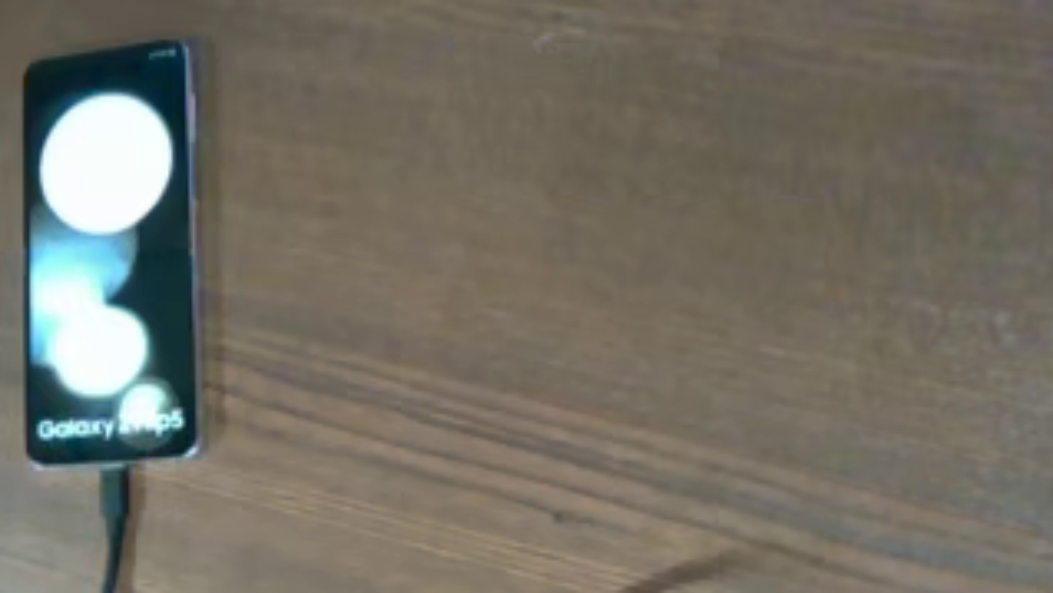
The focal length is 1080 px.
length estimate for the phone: 16.4 centimeters
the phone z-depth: 42.5 centimeters
